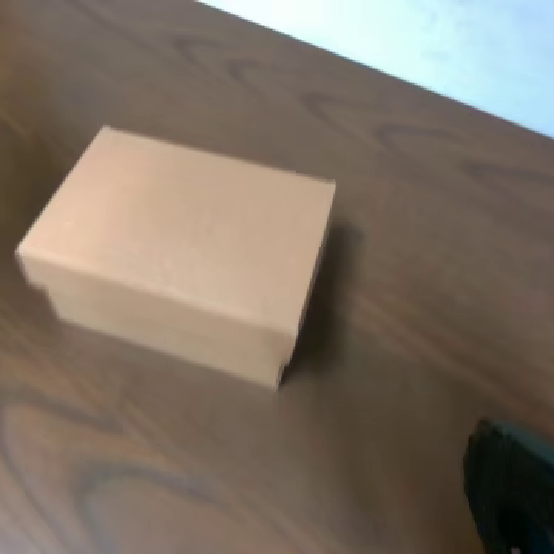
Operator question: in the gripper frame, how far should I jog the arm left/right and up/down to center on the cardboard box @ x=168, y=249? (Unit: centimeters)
left: 3.5 cm, down: 5.4 cm
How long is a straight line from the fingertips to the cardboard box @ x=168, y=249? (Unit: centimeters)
25.3 cm
